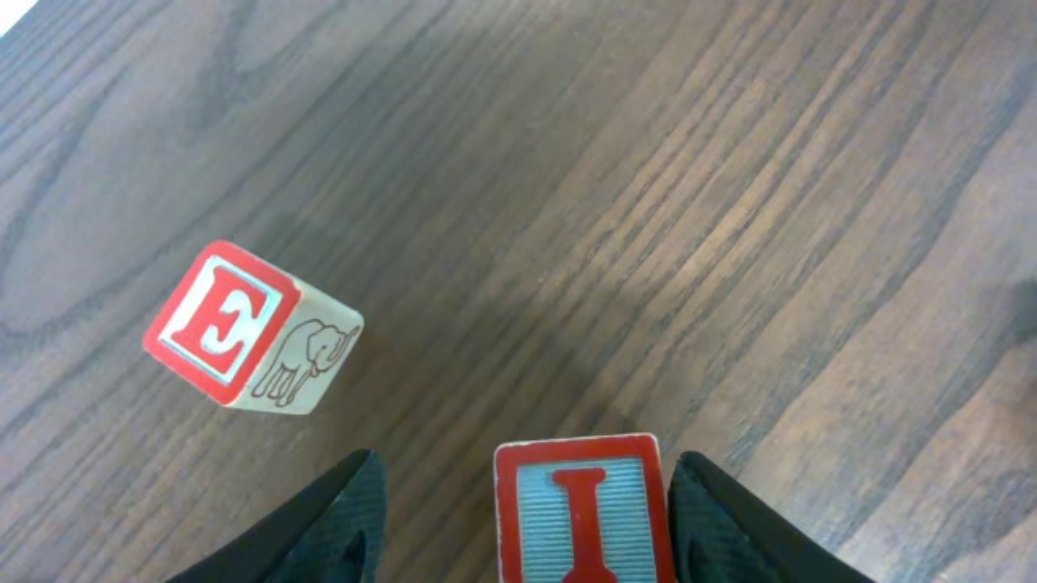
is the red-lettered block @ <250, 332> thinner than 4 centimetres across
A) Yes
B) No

A

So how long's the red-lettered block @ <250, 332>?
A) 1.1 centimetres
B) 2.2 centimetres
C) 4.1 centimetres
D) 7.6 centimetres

C

